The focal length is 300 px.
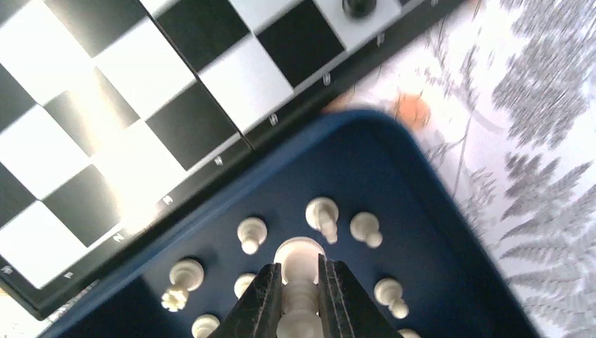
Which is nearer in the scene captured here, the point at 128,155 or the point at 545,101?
the point at 128,155

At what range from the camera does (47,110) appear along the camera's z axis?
0.136 metres

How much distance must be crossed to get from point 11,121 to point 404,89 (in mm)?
191

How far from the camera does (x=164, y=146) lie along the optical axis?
0.468 feet

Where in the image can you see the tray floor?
(393, 162)

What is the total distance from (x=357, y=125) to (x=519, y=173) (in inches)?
4.10

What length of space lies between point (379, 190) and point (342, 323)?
0.116 metres

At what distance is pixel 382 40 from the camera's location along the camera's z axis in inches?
5.60

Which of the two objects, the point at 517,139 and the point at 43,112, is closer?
the point at 43,112

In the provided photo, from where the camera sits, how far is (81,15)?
0.428 ft

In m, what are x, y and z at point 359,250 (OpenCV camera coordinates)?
(0.035, 0.045, 0.175)

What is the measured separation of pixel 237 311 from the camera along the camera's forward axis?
6.3 cm

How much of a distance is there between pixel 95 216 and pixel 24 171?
0.037 metres

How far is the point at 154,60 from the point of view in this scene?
5.35 inches

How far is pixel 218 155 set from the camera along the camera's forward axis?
146mm

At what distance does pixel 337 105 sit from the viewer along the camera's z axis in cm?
16.1

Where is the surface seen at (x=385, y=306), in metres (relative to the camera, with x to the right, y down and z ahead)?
(0.052, 0.082, 0.182)
